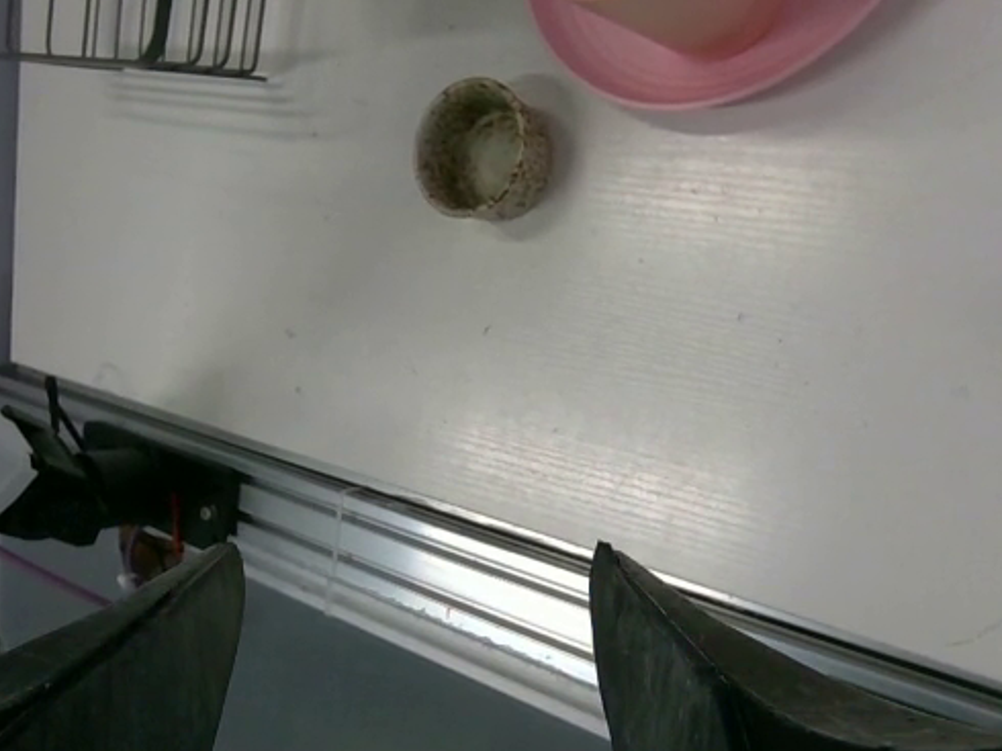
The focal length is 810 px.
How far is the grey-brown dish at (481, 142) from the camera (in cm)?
45.0
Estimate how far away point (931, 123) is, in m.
0.339
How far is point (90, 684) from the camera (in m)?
0.086
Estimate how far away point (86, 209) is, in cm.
70.1
